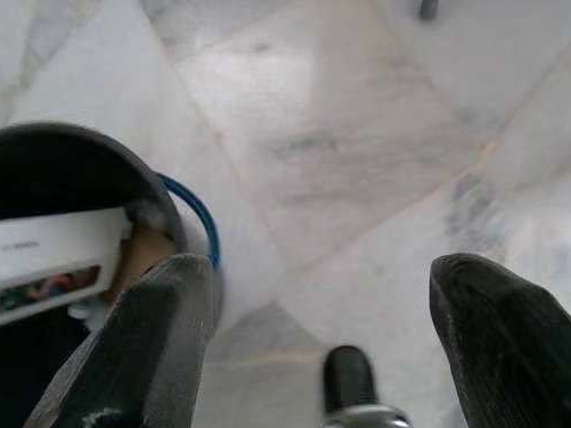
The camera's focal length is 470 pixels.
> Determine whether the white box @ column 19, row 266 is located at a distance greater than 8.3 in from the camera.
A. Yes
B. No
A
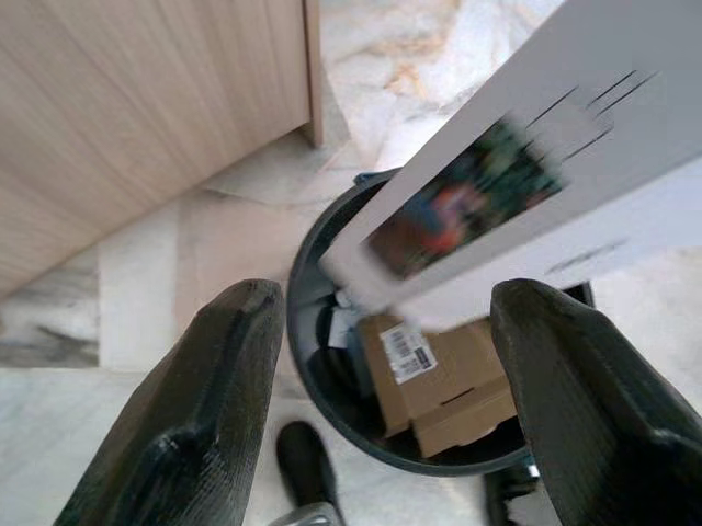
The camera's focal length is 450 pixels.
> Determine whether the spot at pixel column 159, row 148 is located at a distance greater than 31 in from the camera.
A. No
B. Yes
A
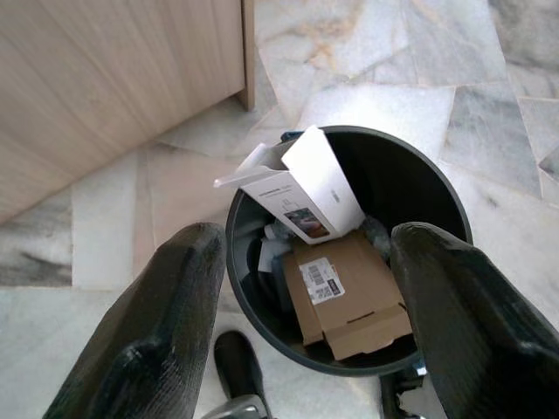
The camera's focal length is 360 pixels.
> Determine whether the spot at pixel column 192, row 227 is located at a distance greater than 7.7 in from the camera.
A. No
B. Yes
A
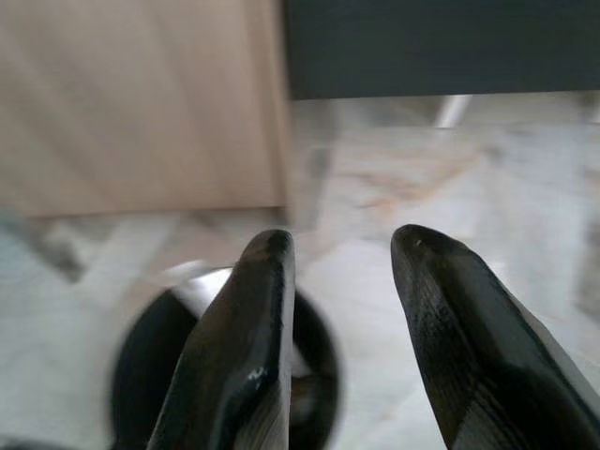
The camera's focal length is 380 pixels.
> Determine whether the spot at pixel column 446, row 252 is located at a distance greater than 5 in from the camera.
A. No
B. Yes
A
